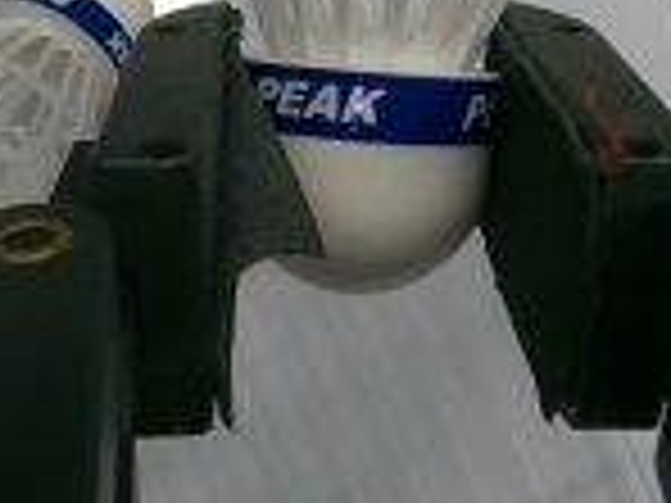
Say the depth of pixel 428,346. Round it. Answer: 19 cm.
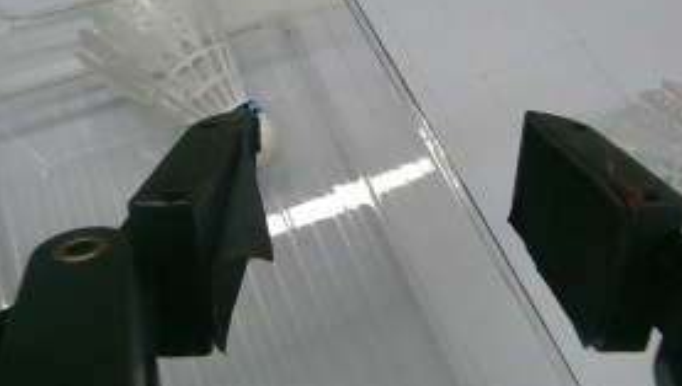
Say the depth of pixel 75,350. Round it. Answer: 6 cm.
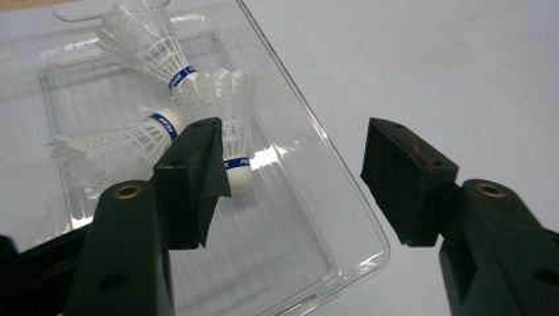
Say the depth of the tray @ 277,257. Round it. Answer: 20 cm.
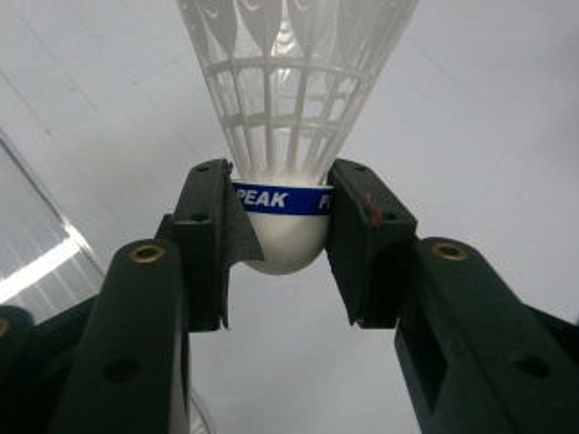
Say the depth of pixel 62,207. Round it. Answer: 20 cm.
